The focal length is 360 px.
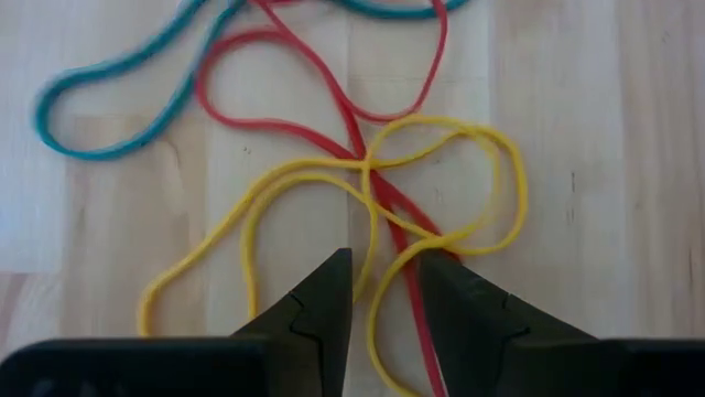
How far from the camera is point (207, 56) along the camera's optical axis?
0.111m

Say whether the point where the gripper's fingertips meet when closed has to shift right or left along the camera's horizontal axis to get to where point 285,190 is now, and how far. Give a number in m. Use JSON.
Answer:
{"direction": "left", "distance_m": 0.032}

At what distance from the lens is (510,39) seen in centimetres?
11.5

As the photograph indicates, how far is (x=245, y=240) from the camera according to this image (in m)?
0.109

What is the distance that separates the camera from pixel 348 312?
0.285 ft

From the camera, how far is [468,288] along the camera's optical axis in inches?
3.06

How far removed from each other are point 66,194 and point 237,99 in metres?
0.060

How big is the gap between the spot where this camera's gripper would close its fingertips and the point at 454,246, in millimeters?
21

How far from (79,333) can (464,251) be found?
0.393 ft

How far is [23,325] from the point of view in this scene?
10.6 cm

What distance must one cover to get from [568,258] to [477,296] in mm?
58

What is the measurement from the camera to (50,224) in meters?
0.108

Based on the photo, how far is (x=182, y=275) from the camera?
0.109 metres

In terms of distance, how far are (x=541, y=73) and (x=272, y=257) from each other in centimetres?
10.4

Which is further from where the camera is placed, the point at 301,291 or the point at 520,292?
the point at 520,292

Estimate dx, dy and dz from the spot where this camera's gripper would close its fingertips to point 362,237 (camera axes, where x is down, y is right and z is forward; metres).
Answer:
(-0.008, -0.008, 0.001)

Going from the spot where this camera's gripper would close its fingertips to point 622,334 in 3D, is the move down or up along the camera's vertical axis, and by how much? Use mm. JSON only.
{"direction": "down", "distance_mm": 23}

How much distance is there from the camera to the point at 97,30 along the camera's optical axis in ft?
0.363

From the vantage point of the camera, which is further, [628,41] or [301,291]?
[628,41]

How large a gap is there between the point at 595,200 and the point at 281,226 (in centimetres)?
10.1

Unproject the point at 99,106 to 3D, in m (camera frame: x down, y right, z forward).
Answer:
(-0.030, -0.080, 0.110)

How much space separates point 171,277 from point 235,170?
38mm

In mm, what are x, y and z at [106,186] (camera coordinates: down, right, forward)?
(-5, -77, 109)

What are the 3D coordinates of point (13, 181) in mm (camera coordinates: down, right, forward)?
(-6, -104, 108)
